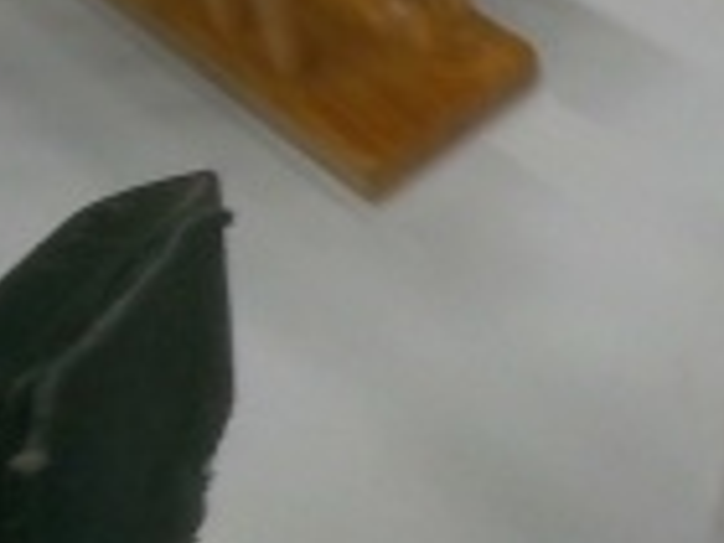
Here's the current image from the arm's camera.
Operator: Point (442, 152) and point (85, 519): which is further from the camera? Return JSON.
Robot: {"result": "point (442, 152)"}
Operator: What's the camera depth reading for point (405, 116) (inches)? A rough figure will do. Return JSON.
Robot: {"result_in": 12}
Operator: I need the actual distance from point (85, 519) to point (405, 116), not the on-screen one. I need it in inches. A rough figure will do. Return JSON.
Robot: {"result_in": 10}
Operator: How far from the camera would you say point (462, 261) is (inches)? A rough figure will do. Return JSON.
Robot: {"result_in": 12}
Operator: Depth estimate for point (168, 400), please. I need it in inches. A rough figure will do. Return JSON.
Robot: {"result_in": 3}
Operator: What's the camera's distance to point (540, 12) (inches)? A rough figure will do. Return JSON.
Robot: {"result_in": 14}
